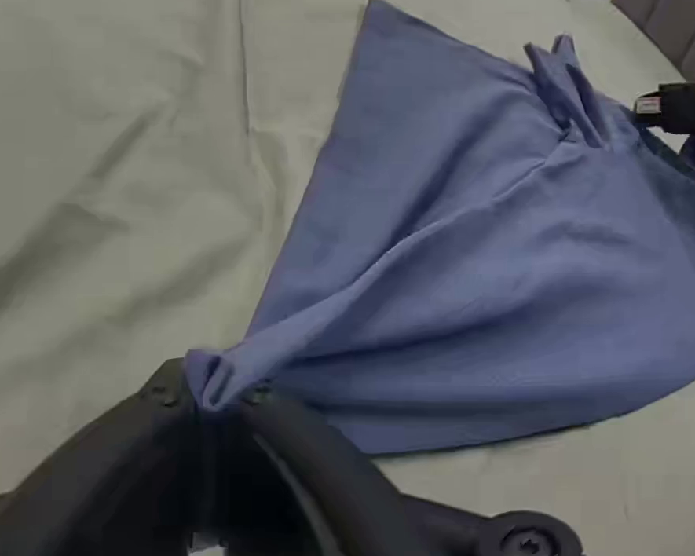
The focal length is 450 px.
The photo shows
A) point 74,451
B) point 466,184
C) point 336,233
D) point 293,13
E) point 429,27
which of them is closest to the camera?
point 74,451

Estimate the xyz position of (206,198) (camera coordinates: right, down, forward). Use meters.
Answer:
(-0.068, -0.038, 0.207)

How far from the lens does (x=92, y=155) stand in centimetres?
18.9

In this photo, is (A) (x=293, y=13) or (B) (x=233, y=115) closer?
(B) (x=233, y=115)

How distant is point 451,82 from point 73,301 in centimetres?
32.4

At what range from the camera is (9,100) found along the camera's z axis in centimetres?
18.2

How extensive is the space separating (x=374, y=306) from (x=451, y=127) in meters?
0.166

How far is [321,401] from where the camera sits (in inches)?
6.49

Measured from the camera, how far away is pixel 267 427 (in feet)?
0.281

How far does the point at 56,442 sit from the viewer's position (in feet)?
0.415

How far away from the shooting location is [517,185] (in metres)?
0.272

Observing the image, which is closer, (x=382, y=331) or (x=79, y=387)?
(x=79, y=387)

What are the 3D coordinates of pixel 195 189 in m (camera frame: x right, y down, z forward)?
(-0.074, -0.043, 0.206)

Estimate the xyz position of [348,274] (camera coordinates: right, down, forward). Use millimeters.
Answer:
(0, -1, 199)

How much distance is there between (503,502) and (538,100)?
330 mm

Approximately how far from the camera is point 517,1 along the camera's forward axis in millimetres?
609

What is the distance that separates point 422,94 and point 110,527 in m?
0.327

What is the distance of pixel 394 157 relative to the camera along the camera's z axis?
0.876 ft

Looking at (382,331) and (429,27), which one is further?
(429,27)

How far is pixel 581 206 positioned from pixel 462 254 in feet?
0.427

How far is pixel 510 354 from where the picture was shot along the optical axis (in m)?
0.209

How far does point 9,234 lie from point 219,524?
148 millimetres

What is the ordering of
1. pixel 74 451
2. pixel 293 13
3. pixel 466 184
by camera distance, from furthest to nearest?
pixel 293 13 → pixel 466 184 → pixel 74 451
